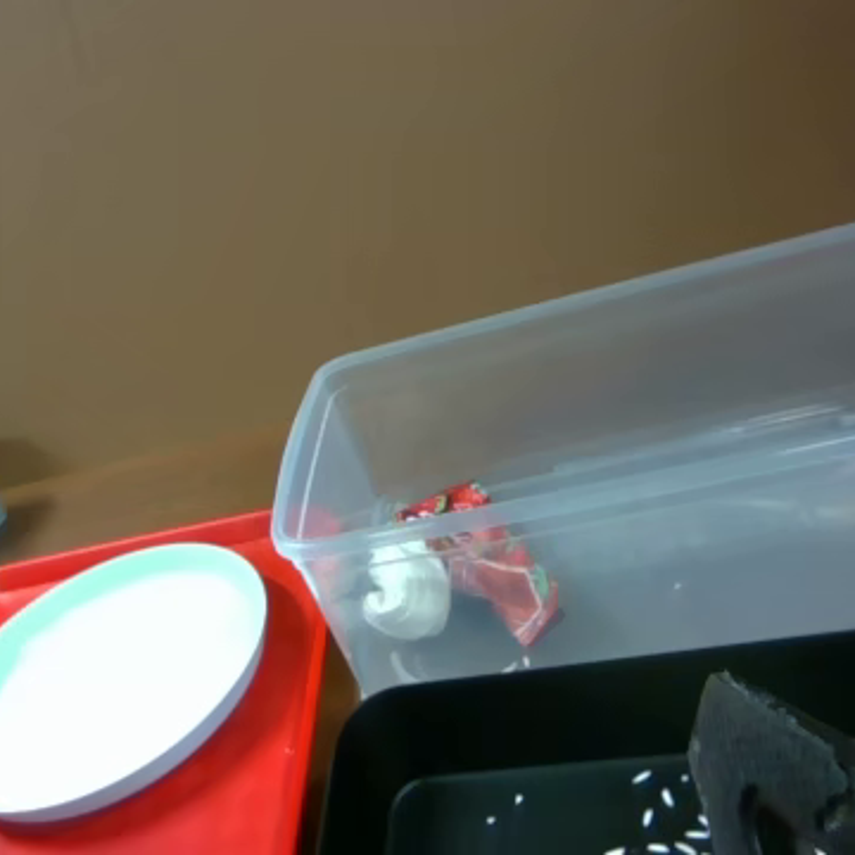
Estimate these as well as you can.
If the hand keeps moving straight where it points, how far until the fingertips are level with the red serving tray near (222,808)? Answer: Something like 5.9 inches.
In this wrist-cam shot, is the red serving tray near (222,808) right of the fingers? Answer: No
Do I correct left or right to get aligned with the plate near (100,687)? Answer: That's left.
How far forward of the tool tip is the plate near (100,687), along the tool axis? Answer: Approximately 9.5 inches.
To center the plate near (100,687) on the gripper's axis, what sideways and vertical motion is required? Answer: You'd move 4.7 inches to the left and 8.9 inches down.
